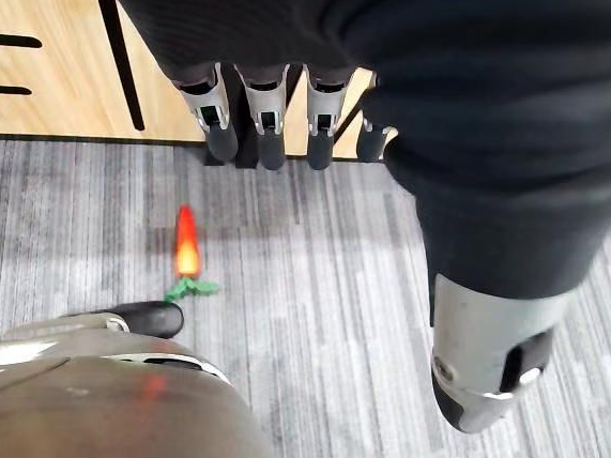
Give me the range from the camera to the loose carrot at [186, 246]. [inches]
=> It's about 24.6 in away.
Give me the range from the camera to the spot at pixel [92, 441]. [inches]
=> It's about 4.7 in away.
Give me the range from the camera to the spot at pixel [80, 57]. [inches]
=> It's about 16.3 in away.
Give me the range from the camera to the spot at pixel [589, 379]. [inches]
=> It's about 31.4 in away.
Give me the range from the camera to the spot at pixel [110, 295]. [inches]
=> It's about 22.6 in away.
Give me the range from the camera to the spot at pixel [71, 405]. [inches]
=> It's about 5.5 in away.
